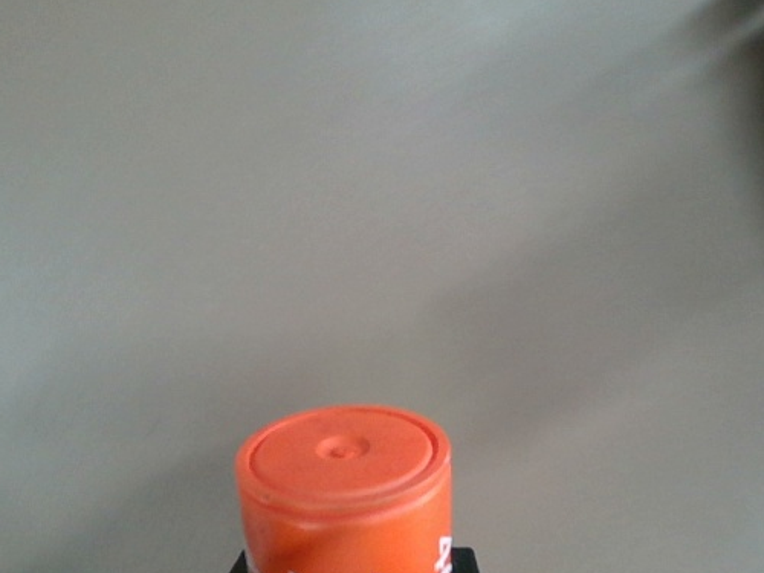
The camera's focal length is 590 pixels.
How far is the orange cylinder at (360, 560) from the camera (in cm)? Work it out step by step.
Physical span ≈ 4.1 cm
Edge pixels: (248, 560), (449, 560)
Span in pixels = 449 − 248 = 201 px
Depth = focal length × physical span / span in pixels = 590 × 4.1 / 201 = 12.0 cm
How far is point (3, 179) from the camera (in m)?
0.219
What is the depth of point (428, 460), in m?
0.119
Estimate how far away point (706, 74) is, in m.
0.247
